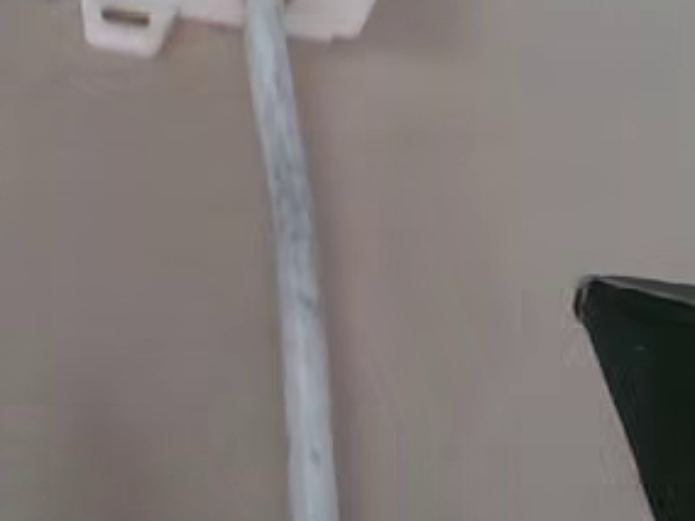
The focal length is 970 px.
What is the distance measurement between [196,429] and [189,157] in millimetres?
50

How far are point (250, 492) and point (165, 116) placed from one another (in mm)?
69

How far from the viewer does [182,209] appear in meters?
0.164

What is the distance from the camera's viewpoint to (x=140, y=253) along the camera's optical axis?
0.158m

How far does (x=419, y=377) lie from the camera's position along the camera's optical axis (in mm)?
161

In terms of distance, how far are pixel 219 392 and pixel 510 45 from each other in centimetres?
9.6

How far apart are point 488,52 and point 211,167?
0.063m

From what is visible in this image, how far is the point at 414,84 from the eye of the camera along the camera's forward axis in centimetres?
18.8

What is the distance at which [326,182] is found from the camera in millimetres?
173

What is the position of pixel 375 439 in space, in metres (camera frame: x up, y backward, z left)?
(-0.028, -0.154, -0.004)

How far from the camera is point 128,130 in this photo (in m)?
0.168

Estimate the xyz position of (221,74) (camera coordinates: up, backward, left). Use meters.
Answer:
(0.035, -0.179, 0.024)

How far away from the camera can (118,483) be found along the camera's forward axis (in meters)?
0.138

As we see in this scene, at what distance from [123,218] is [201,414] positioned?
0.036 metres

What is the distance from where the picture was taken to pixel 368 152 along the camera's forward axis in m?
0.178

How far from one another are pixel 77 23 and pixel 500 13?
0.086m

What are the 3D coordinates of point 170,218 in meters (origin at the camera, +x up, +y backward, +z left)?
(0.007, -0.163, 0.030)

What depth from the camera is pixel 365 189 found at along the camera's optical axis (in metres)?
0.174
